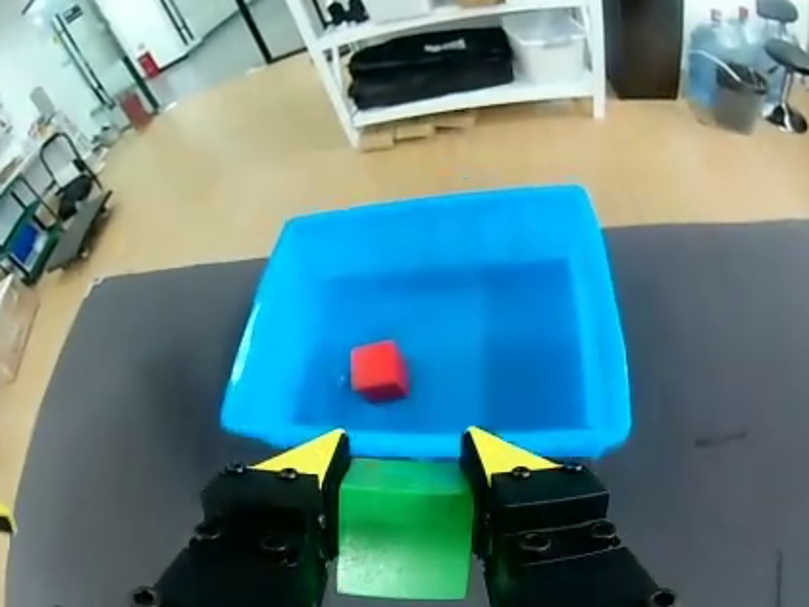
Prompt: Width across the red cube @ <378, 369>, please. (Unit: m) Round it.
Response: 0.04

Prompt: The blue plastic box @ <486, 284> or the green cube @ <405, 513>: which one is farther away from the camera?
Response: blue plastic box

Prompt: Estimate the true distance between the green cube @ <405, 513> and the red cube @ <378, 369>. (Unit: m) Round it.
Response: 0.17

